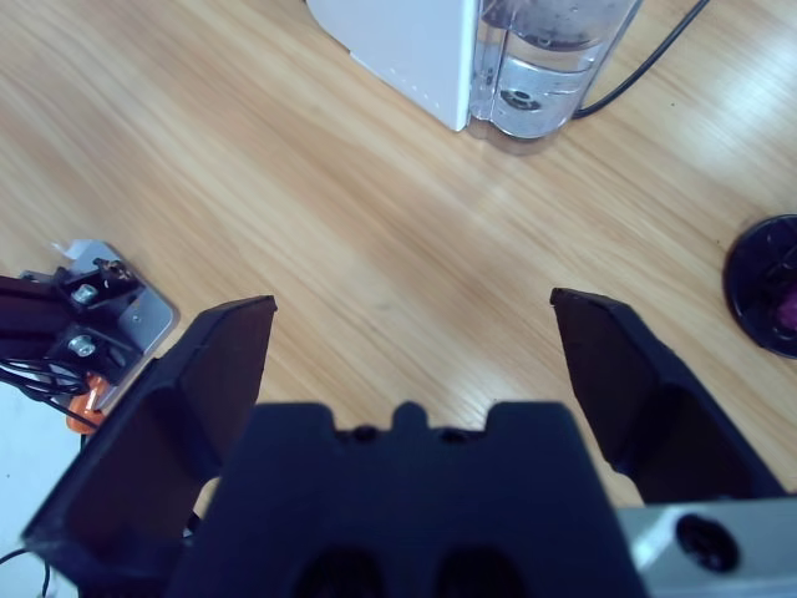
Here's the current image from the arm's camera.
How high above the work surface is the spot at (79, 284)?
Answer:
Its height is 0.034 m.
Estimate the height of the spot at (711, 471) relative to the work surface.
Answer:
Its height is 0.227 m.
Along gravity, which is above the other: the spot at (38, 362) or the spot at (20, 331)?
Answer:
It's the spot at (20, 331).
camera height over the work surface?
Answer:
The camera is at 0.299 m.
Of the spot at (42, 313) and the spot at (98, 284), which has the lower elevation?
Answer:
It's the spot at (98, 284).
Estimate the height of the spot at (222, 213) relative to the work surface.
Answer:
Its height is 0.000 m.
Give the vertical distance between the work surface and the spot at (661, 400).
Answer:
It's 0.219 m up.
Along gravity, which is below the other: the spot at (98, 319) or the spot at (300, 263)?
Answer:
The spot at (300, 263) is lower.
